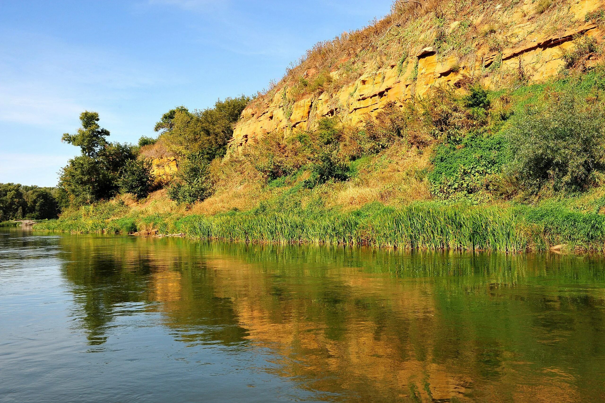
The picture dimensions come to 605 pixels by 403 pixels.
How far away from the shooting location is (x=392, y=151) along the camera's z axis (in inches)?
1258

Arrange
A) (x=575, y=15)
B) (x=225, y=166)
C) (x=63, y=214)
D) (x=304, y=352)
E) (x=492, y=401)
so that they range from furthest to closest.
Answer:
(x=63, y=214), (x=225, y=166), (x=575, y=15), (x=304, y=352), (x=492, y=401)

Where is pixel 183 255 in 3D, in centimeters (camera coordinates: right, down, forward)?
(-517, 233, 2078)

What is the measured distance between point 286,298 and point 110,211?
4324 cm

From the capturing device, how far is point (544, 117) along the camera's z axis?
800 inches

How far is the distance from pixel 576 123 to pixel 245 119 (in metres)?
35.5

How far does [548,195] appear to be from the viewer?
20.4 m

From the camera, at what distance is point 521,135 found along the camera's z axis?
20.9 m

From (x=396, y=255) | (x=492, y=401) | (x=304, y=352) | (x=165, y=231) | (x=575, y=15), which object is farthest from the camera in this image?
(x=165, y=231)

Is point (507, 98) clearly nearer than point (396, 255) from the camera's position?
No

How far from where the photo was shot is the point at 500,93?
2897cm

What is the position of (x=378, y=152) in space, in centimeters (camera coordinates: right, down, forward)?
(531, -342, 3334)

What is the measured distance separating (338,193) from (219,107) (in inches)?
1145

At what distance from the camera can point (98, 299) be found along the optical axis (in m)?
11.3

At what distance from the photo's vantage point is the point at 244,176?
1651 inches

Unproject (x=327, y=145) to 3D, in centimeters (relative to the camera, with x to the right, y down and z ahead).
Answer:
(192, -430, 3656)

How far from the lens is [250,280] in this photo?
13430 mm

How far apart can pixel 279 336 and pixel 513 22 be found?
3069 centimetres

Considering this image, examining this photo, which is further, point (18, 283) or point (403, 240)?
point (403, 240)

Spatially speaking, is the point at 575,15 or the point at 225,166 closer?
the point at 575,15

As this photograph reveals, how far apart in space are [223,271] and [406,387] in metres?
10.5

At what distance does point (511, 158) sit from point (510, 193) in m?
1.67

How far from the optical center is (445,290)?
435 inches
